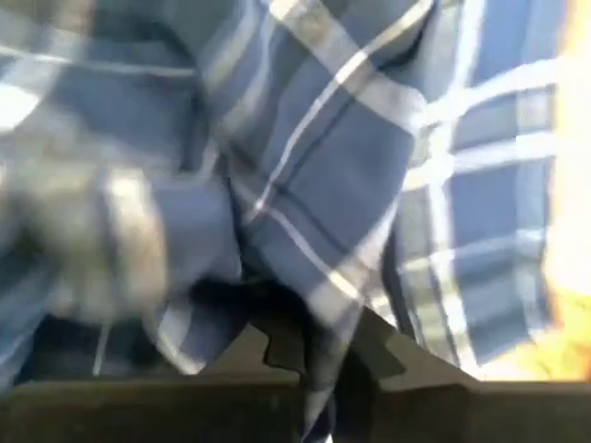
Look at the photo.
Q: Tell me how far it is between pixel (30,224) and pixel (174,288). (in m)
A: ~0.037 m
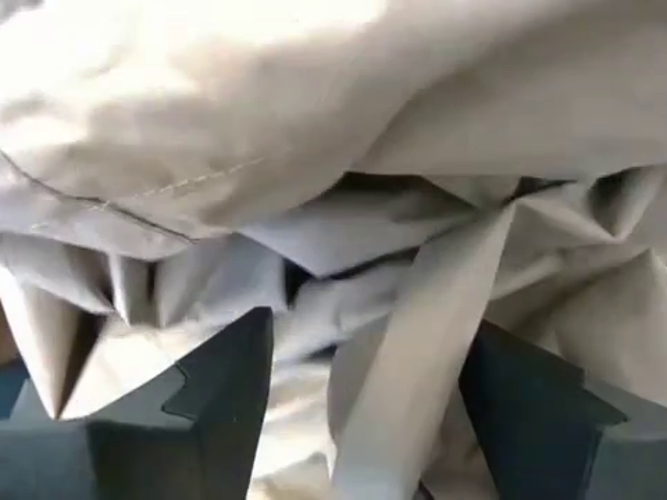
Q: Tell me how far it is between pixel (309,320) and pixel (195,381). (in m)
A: ~0.040 m
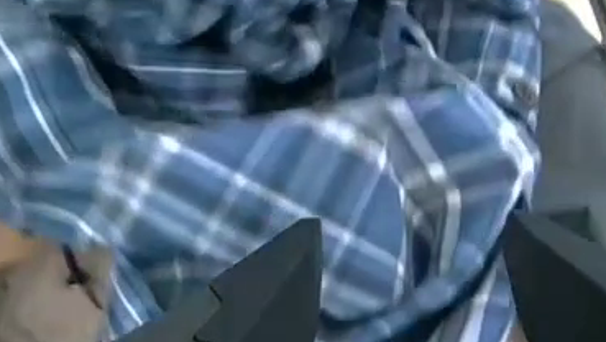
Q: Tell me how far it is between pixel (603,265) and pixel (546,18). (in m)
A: ~0.280 m
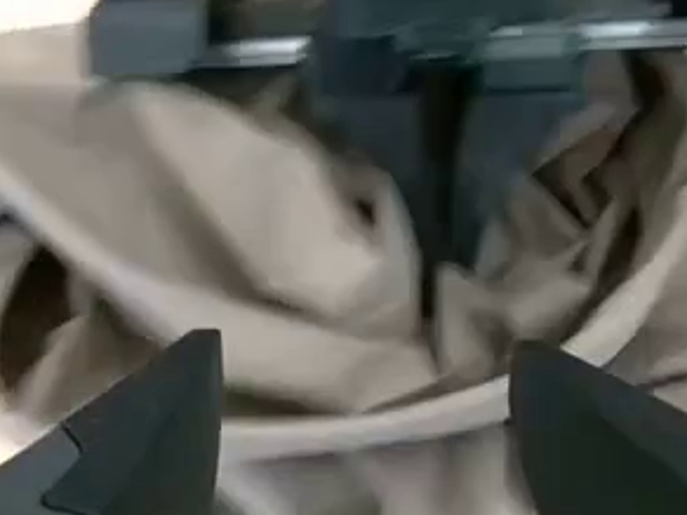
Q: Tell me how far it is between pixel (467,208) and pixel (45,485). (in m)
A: ~0.162 m
